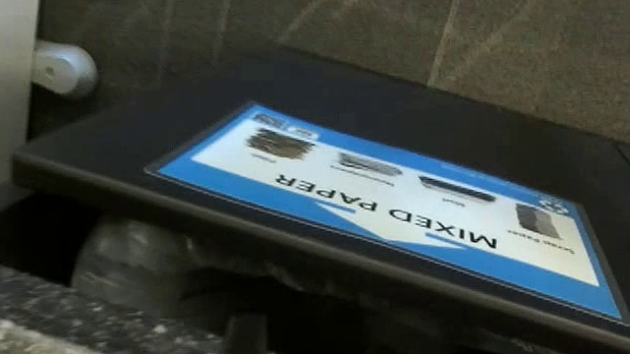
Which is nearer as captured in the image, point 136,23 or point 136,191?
point 136,191

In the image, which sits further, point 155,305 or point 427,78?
point 427,78

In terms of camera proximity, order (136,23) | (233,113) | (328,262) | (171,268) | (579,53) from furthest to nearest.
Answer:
1. (136,23)
2. (579,53)
3. (233,113)
4. (171,268)
5. (328,262)

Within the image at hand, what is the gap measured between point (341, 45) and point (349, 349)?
2.228 feet

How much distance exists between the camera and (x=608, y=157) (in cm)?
83.2

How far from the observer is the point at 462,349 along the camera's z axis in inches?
17.03

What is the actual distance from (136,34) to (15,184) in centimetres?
73.7

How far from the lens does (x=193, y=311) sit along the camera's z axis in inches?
19.47

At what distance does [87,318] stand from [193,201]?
171mm

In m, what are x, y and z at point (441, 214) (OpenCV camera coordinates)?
(0.085, 0.026, 0.503)

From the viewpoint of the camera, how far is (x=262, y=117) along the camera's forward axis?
627mm

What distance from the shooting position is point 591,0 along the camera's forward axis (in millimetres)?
986

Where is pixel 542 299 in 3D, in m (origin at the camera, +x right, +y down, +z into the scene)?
(0.126, 0.068, 0.408)

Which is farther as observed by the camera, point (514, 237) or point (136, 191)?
point (514, 237)

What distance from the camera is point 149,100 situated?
59.1 cm

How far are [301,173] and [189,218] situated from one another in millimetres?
112

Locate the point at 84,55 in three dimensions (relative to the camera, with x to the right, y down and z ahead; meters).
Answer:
(-0.351, -0.184, 1.165)

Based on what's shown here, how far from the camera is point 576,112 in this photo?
102.3 centimetres

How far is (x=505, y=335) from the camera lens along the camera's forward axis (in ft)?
1.332

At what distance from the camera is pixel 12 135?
45.23 inches

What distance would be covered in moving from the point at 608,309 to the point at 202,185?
247mm

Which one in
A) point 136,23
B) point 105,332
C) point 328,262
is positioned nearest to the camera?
point 105,332

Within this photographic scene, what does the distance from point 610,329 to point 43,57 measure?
985mm
